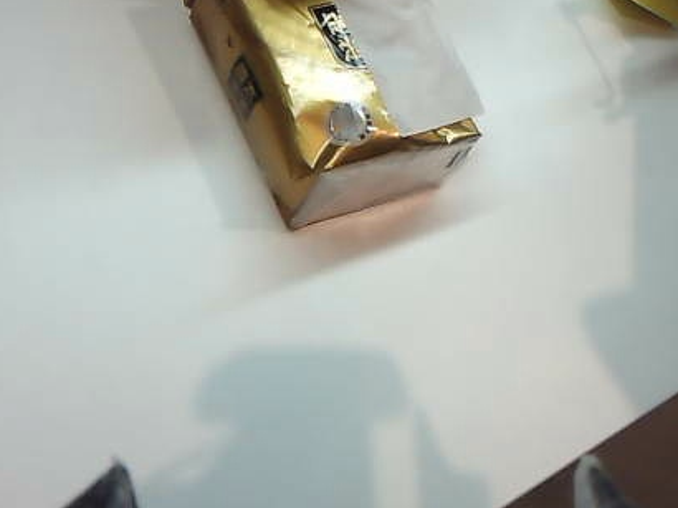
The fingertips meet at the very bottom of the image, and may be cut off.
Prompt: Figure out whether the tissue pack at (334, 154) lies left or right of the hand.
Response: Left.

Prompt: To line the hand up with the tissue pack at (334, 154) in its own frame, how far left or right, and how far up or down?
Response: 0.036m to the left, then 0.072m down.

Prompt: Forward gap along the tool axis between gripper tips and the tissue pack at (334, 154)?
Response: 0.246m.

